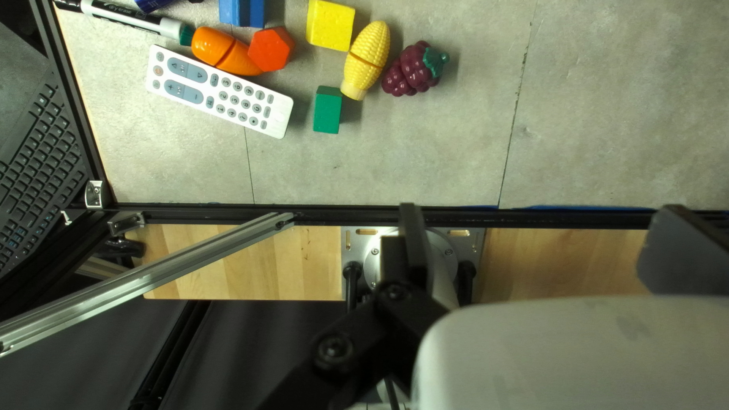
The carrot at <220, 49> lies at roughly 39.4 centimeters from the camera.
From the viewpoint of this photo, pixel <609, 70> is 43.2 centimeters away.
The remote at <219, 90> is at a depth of 41.9 centimeters.
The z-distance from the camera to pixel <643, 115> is 45.6 centimeters.
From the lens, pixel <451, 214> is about 50.9 centimeters away.
